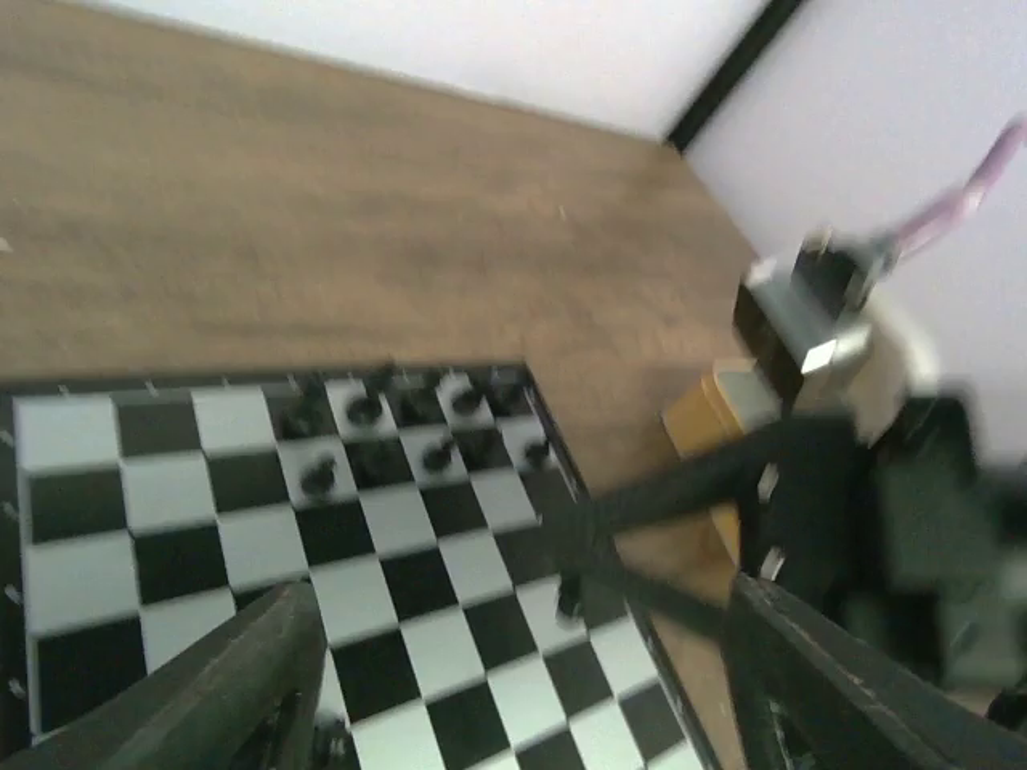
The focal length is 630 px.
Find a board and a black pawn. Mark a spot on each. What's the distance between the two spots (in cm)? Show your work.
Board: pixel (158, 509), depth ≈ 25.4 cm
Black pawn: pixel (318, 480), depth ≈ 29.2 cm
Difference in the image plane ≈ 5.4 cm
Depth difference = 29.2 - 25.4 = 3.8 cm
Distance = √(difference in the image plane² + depth difference²) = √(5.4² + 3.8²) = 6.6 cm
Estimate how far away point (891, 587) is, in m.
0.129
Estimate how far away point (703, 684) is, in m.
0.355
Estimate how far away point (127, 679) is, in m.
0.217
